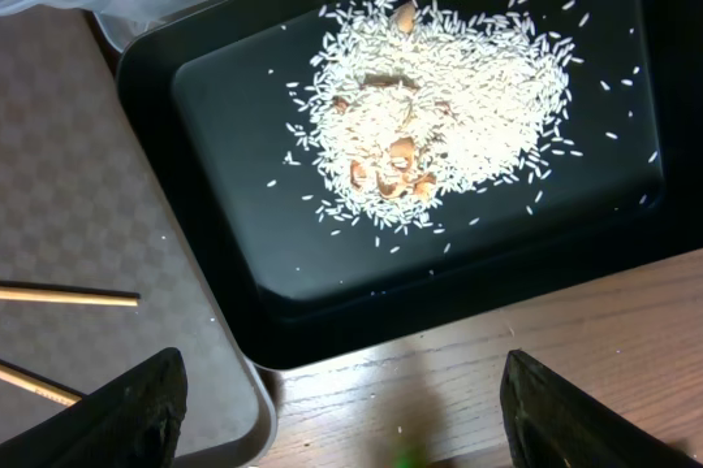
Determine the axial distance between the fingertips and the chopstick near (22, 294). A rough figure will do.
around 16 cm
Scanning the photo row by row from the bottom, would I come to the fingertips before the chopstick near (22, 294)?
yes
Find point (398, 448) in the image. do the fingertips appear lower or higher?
higher
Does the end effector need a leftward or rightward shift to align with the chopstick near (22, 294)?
left
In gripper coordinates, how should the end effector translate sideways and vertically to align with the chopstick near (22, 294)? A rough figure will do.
21 cm to the left / 8 cm down
